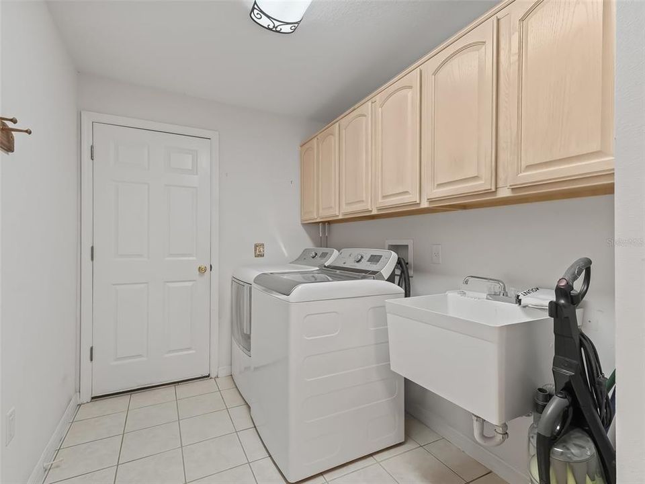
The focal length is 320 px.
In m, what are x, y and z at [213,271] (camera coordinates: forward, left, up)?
(2.74, 0.92, -0.25)

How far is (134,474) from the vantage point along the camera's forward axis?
1633 mm

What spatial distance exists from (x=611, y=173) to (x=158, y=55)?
2.44 meters

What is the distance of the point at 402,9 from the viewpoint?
5.45 feet

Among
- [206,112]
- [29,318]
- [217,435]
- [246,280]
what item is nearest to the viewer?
[29,318]

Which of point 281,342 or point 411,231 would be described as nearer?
point 281,342

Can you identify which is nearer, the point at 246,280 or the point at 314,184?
the point at 246,280

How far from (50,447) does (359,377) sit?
169cm

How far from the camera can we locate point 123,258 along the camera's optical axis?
96.6 inches

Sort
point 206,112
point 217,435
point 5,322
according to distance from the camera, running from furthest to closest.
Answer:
1. point 206,112
2. point 217,435
3. point 5,322

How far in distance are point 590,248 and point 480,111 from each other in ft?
2.32

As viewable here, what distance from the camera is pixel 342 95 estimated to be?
8.57ft

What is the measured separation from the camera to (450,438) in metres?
1.91

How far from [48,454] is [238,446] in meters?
0.97

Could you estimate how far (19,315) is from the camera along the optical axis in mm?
1369

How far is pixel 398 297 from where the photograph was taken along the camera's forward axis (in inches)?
74.0

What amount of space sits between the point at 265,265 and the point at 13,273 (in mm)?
1736

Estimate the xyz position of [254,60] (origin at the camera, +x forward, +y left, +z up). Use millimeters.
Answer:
(2131, 447, 1188)

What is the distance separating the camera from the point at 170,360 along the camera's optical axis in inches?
103

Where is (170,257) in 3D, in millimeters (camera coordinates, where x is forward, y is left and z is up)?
(2598, 1217, -126)

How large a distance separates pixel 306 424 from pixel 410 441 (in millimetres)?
734

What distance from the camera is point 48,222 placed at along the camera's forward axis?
1.72 m
